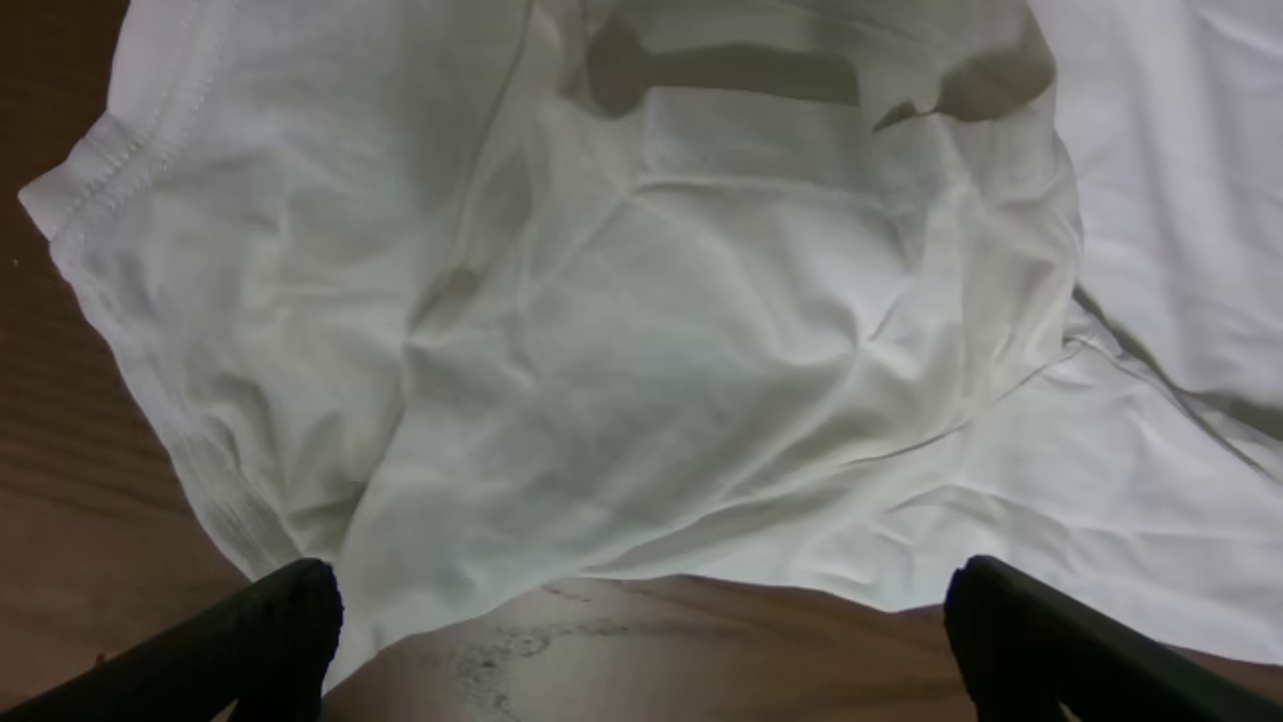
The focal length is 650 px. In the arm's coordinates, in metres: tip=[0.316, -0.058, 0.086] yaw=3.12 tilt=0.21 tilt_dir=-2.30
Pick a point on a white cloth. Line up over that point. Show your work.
White cloth: at (572, 283)
Spot straight below the gripper: (599, 391)
Error right in the picture ≈ -0.007 m
Error up in the picture ≈ 0.030 m
Picture right, in the arm's axes = (cos(yaw), sin(yaw)) = (cos(3.12), sin(3.12)) = (-1.000, 0.022)
Picture up, in the arm's axes = (-sin(yaw), cos(yaw)) = (-0.022, -1.000)
Move = error right × picture right + error up × picture up = -0.007 × (-1.000, 0.022) + 0.030 × (-0.022, -1.000) = (0.006, -0.030) m
Target = tip + move = (0.316, -0.058) + (0.006, -0.030) = (0.322, -0.088) m
Length of the move = √(0.006² + (-0.030)²) = 0.031 m
Already lined up (within 0.02 m)? 0.031 ≥ 0.02, so no
